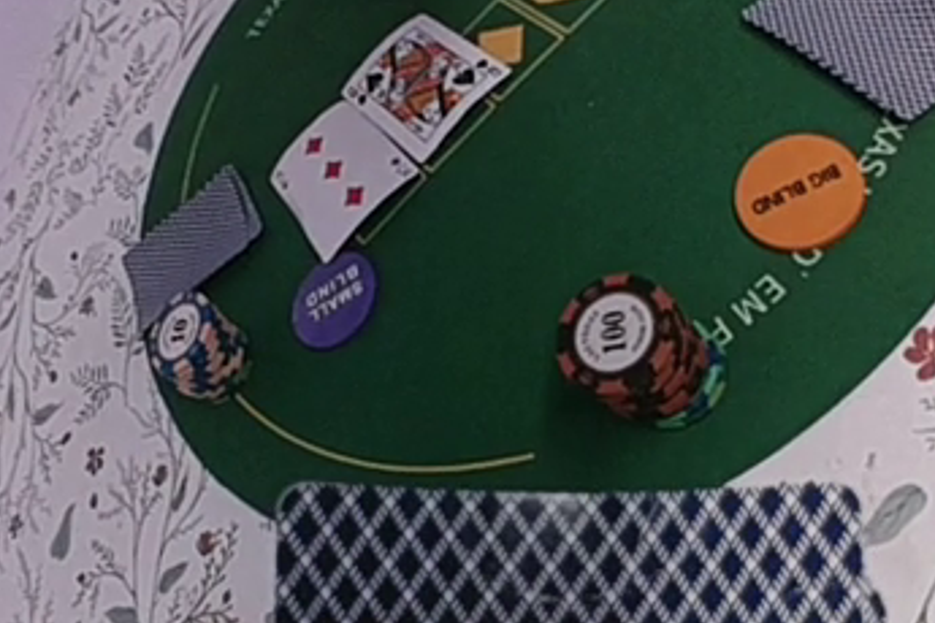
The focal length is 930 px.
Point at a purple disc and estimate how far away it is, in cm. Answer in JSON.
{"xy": [337, 293], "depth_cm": 40.4}
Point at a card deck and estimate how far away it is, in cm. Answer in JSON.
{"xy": [426, 77], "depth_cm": 42.8}
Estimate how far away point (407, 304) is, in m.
0.389
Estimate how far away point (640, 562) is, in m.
0.078
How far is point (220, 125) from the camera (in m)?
0.499
